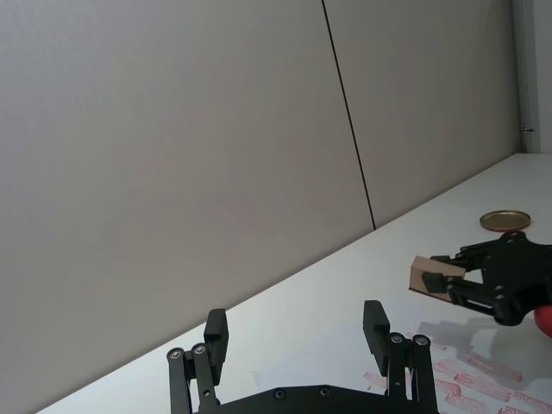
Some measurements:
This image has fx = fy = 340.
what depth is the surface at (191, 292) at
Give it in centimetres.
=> Approximately 48.1 centimeters.
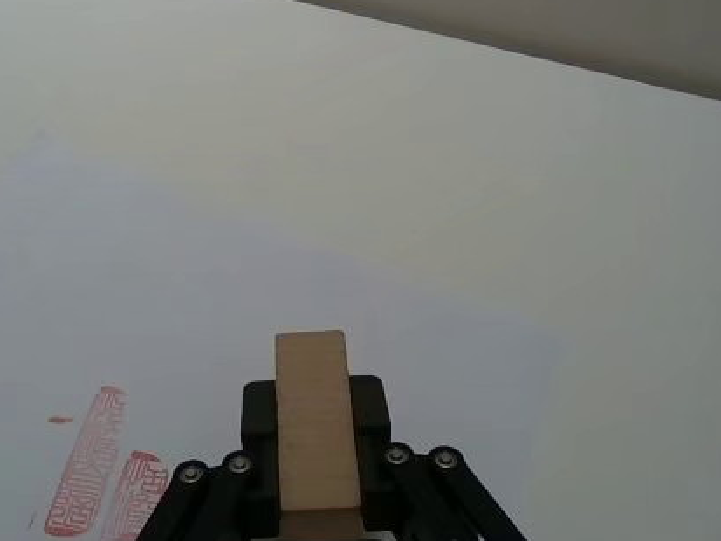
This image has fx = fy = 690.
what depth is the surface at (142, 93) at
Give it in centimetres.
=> Approximately 27.2 centimeters.
